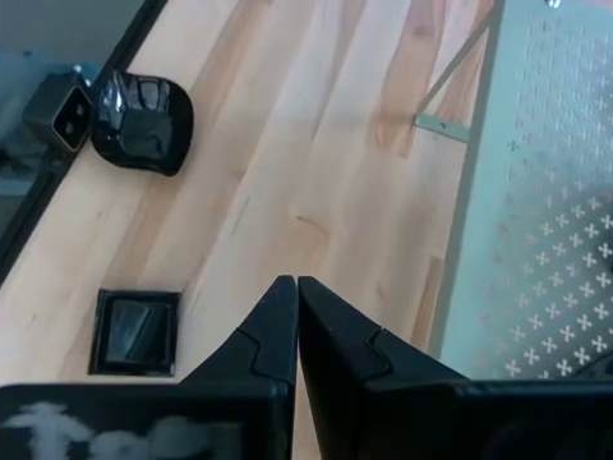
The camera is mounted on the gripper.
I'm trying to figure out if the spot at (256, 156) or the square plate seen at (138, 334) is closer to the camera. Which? the square plate seen at (138, 334)
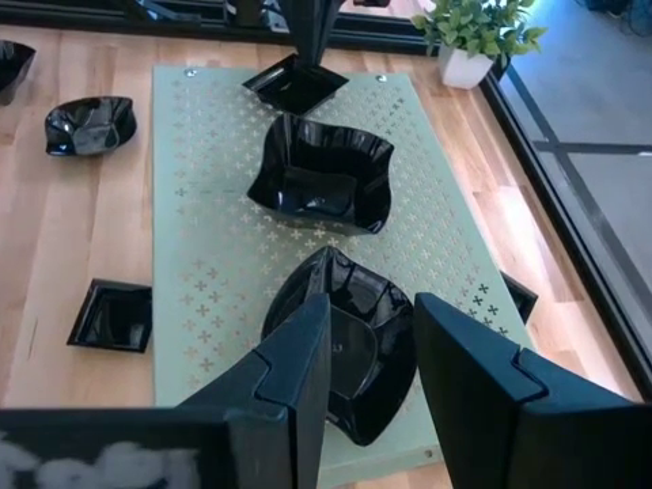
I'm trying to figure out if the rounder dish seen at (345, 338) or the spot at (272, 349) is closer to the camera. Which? the spot at (272, 349)
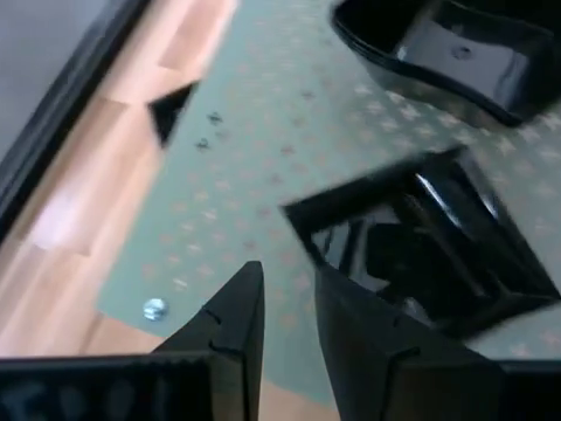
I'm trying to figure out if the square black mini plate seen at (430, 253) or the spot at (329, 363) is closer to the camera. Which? the spot at (329, 363)
